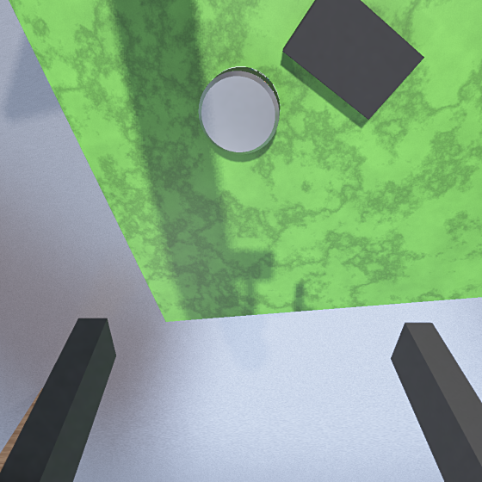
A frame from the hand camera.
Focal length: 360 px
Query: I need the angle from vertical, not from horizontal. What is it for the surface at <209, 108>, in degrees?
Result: 90°
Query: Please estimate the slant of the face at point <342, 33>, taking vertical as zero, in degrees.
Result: 90°
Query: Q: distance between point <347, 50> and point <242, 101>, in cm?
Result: 10.8 cm
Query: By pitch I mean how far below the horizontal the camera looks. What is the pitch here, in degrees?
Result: 55°
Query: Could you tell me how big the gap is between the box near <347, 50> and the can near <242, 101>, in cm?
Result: 3.0 cm
